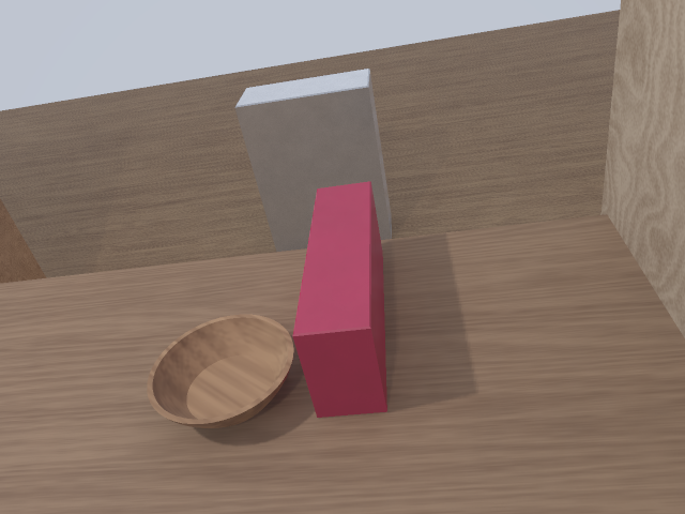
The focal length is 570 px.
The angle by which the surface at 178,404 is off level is 52 degrees.
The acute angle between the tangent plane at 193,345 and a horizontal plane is 59 degrees.
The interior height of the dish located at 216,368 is 1.9cm.
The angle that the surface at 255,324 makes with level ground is 62 degrees.
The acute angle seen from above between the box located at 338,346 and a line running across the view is 88 degrees.
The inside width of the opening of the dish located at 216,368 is 7.5cm.
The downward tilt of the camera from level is 34 degrees.
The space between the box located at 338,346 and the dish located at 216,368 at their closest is 1.1cm.
